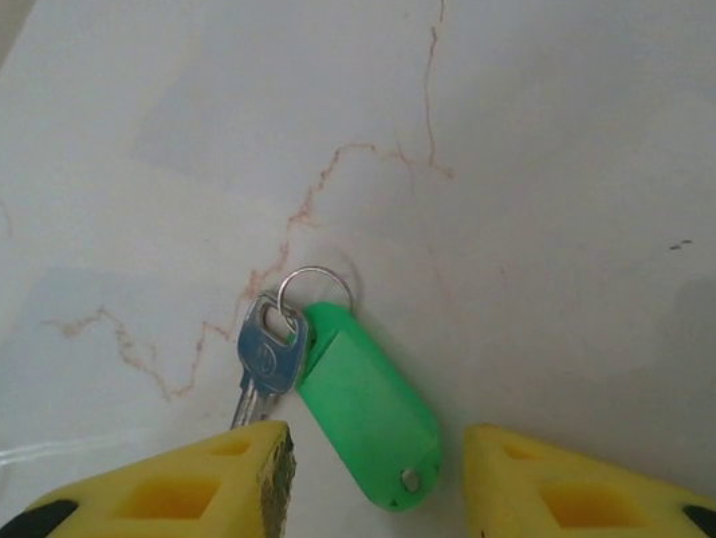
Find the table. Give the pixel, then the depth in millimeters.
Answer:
(589, 138), 93 millimeters

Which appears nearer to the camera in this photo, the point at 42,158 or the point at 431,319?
the point at 431,319

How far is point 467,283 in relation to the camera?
4.05 inches

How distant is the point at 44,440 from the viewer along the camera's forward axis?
184 millimetres

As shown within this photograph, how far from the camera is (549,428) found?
9.1 cm

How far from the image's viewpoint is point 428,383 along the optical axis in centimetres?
10.5

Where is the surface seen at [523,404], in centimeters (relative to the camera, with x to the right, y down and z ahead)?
(3.0, 2.4, 9.4)

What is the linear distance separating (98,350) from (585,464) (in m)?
0.152

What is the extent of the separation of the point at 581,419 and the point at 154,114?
0.153m

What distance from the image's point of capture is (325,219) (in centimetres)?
12.5

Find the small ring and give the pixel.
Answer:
[317,279]

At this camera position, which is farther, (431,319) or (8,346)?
(8,346)

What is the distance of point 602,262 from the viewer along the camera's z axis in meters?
0.089

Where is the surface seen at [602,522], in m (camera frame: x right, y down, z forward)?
(0.033, 0.035, 0.071)

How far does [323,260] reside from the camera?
12.4cm

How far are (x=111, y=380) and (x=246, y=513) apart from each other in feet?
0.384

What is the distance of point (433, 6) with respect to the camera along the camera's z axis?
0.115 m

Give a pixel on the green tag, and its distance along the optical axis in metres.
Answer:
(370, 400), 0.107 metres

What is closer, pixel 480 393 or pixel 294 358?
pixel 480 393

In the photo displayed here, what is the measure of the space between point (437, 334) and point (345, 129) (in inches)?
2.12
